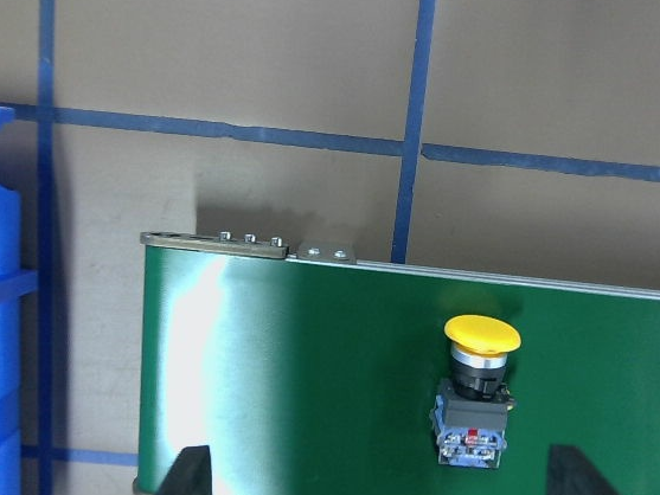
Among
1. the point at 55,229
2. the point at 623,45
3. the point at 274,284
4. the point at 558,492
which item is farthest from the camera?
the point at 55,229

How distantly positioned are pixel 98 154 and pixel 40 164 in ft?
0.130

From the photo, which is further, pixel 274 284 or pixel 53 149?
pixel 53 149

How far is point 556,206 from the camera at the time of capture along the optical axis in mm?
366

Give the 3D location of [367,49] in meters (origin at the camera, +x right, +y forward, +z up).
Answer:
(0.024, 0.354, 0.127)

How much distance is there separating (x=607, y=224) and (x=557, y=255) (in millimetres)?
38

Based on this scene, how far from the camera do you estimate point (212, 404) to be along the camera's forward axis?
0.319 meters

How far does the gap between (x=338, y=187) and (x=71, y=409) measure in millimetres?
248

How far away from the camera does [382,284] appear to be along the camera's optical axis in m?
0.305

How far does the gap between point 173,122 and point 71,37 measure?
8.2cm

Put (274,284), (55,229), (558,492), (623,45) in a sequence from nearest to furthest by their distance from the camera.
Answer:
(558,492)
(274,284)
(623,45)
(55,229)

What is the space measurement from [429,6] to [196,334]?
0.248 meters

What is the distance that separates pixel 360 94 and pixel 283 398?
197 mm

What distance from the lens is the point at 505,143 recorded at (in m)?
0.361

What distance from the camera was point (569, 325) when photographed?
1.005ft

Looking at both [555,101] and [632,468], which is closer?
[632,468]

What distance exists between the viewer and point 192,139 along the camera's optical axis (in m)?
0.365

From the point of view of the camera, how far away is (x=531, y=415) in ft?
1.036

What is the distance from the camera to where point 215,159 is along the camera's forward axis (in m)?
0.367

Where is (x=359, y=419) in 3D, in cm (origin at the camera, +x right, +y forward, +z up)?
(1.7, 31.9, -10.1)

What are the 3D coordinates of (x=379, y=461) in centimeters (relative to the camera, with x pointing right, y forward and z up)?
(2.9, 32.1, -12.6)

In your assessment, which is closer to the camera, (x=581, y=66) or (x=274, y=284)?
(x=274, y=284)

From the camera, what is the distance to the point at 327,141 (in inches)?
14.30
